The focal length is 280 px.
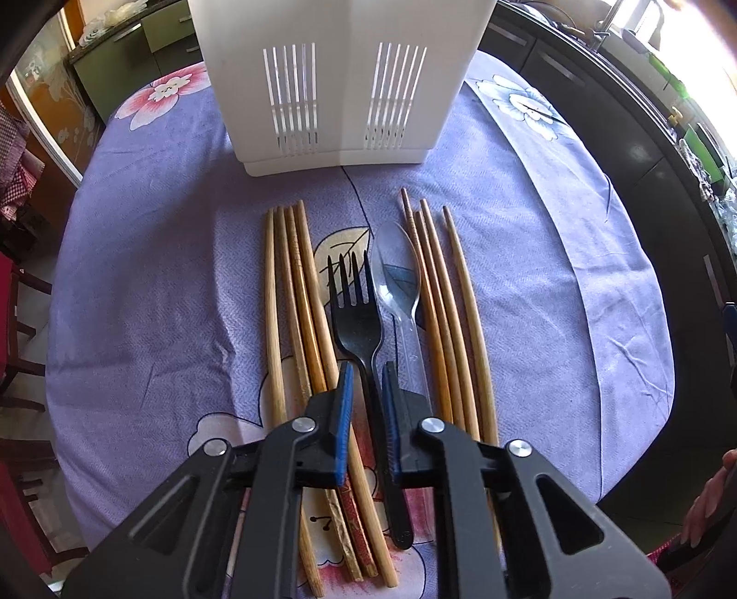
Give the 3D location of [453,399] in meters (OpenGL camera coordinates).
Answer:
(0.047, -0.052, -0.139)

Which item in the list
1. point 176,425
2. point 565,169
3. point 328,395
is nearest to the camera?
point 328,395

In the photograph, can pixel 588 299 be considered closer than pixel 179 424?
No

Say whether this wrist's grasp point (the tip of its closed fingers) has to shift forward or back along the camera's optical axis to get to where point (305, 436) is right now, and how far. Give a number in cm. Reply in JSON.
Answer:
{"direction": "back", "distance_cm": 5.7}

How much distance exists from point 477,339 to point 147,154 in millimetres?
309

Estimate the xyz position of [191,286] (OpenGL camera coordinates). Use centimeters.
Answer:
(-10.3, 0.9, -14.5)

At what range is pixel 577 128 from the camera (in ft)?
1.483

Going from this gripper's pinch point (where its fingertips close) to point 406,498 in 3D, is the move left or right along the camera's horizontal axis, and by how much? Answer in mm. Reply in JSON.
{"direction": "right", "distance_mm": 21}

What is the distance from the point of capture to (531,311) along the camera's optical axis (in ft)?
0.533

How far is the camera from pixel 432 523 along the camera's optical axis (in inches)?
4.70

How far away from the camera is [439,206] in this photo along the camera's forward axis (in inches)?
7.07

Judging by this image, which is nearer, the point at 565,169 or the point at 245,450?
the point at 245,450

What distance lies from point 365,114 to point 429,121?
1.63 inches

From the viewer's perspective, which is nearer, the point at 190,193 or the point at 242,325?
the point at 242,325

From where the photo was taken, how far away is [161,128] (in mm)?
187

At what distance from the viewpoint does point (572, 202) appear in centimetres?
20.2

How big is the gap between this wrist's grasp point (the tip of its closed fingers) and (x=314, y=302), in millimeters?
47

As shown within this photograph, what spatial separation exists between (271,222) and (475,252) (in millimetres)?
129

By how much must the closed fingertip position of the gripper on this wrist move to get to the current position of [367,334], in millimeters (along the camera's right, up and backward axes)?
(1, 18, -16)

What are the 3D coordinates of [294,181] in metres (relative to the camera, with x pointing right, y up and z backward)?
(-0.048, 0.080, -0.173)

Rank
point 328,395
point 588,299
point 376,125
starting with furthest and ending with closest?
point 588,299, point 376,125, point 328,395

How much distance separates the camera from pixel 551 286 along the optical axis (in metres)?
0.170

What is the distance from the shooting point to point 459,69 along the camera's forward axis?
10.6 cm

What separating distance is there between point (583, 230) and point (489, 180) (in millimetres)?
103

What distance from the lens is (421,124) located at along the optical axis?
0.486 feet

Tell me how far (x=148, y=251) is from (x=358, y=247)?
5.70 inches

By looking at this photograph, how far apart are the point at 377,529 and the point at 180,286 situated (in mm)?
177
